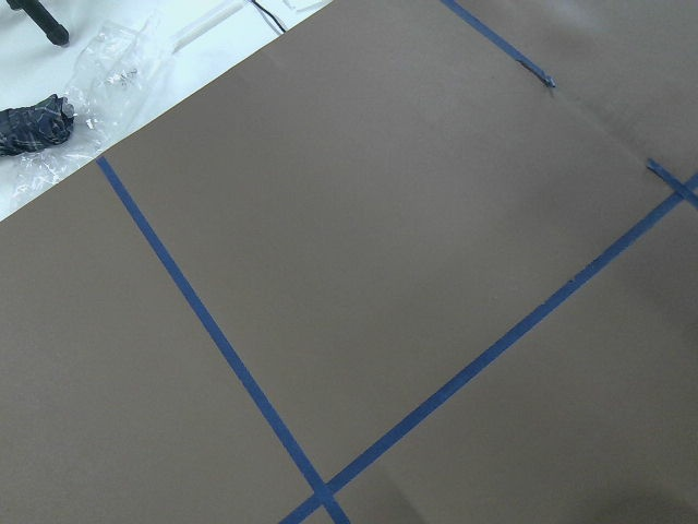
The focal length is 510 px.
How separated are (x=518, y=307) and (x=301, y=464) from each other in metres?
0.22

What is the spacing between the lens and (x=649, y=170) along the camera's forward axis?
0.46 meters

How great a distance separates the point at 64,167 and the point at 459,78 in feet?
1.61

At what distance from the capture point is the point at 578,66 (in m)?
0.51

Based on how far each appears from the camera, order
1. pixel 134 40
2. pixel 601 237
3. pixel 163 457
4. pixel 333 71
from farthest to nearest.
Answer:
pixel 134 40 → pixel 333 71 → pixel 601 237 → pixel 163 457

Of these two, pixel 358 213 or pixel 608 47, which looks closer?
pixel 358 213

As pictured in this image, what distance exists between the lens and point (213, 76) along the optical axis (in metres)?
0.70

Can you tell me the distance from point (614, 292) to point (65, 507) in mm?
481

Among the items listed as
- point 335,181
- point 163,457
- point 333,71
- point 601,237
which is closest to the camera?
point 163,457

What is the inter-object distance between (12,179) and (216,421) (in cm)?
45.1

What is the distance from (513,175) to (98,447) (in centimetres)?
43.3

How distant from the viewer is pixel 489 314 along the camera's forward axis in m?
0.43

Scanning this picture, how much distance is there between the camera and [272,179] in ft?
1.63

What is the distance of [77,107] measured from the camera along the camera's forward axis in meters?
0.66

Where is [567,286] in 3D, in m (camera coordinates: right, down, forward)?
(0.185, 0.018, 0.431)

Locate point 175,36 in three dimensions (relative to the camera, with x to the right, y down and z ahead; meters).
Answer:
(-0.251, -0.328, 0.728)

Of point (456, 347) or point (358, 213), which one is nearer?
point (456, 347)

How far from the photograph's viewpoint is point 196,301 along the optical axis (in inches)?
18.05

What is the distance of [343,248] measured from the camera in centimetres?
46.4

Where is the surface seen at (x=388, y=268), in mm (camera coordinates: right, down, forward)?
(35, 3, 453)

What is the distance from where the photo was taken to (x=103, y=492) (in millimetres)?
405

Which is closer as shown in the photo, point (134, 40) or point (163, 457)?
point (163, 457)

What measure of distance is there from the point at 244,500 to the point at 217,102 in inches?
15.32
